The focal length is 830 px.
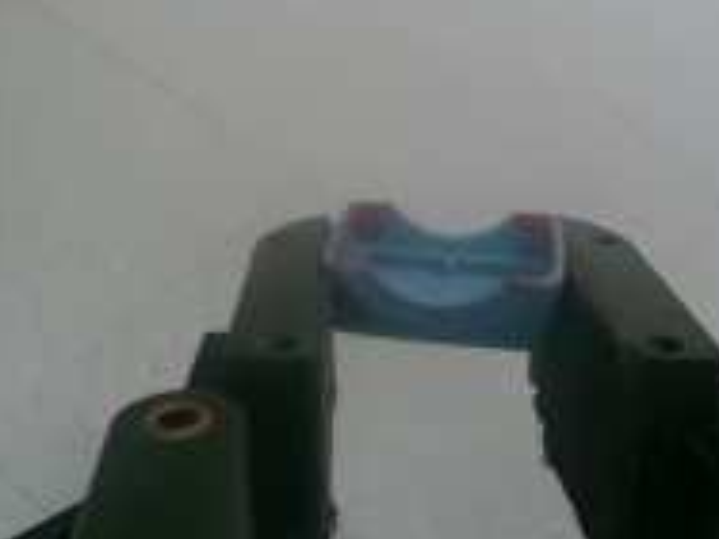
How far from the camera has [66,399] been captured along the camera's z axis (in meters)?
0.147

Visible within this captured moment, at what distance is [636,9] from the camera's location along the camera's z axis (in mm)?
276

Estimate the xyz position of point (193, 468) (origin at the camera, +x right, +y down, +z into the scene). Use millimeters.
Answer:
(-12, 15, 63)

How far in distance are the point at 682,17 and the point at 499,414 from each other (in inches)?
7.26

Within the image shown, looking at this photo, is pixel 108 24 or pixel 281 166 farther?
pixel 108 24

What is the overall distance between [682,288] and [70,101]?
0.497 ft

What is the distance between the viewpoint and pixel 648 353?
0.238 ft

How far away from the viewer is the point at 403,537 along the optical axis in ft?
0.463

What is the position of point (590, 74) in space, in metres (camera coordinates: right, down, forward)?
(0.069, -0.058, 0.246)

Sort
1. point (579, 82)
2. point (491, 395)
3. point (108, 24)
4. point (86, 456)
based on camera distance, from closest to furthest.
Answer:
point (86, 456)
point (491, 395)
point (108, 24)
point (579, 82)

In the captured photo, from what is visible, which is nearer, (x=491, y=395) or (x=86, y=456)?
(x=86, y=456)

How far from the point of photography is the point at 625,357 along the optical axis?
0.074m

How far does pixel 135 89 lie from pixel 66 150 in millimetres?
28

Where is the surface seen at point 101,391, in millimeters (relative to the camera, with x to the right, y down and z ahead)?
(-46, 22, 149)

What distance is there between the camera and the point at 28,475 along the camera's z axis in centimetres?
13.7

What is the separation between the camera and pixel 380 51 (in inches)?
9.26

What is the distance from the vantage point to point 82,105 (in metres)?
0.199

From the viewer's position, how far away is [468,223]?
19.5cm

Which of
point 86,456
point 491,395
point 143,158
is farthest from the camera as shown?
point 143,158

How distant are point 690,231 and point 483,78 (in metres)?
0.071

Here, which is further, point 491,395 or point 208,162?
point 208,162

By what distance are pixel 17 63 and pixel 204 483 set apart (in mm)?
175

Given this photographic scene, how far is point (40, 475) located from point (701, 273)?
0.150m
